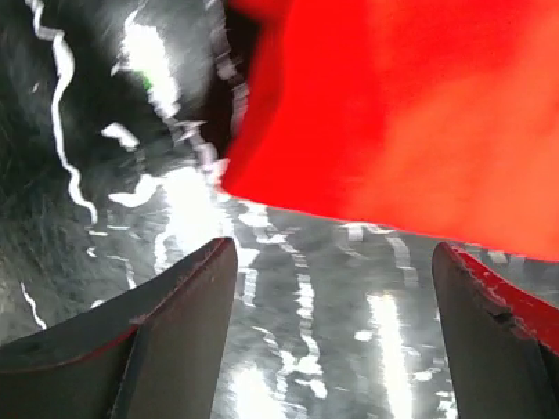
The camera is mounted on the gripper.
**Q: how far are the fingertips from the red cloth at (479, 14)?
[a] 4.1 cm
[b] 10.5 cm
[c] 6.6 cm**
b

